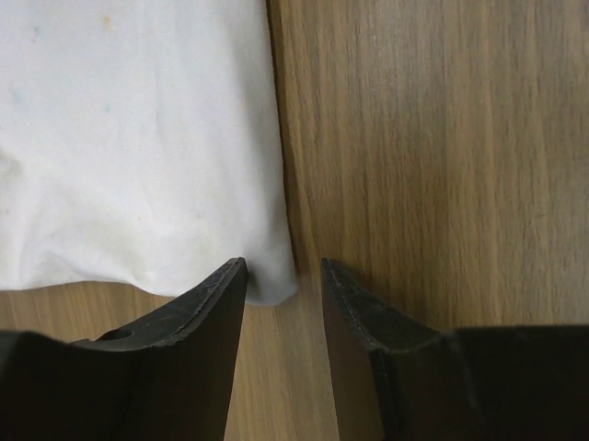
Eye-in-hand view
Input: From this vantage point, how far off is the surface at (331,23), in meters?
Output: 0.132 m
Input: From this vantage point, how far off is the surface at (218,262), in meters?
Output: 0.158 m
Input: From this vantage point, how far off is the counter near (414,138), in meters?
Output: 0.127 m
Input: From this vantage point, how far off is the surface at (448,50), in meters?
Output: 0.117 m
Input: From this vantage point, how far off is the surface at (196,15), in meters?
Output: 0.137 m
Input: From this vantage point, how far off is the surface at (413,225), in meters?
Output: 0.133 m
